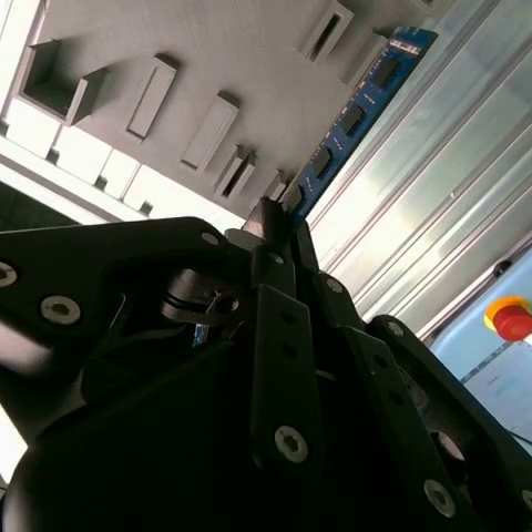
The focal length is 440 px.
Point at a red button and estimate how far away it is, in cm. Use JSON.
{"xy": [515, 324], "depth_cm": 34.4}
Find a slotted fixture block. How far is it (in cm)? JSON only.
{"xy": [64, 100], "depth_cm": 29.3}
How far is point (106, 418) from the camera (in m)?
0.064
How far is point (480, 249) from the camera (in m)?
0.369
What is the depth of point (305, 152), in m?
0.322
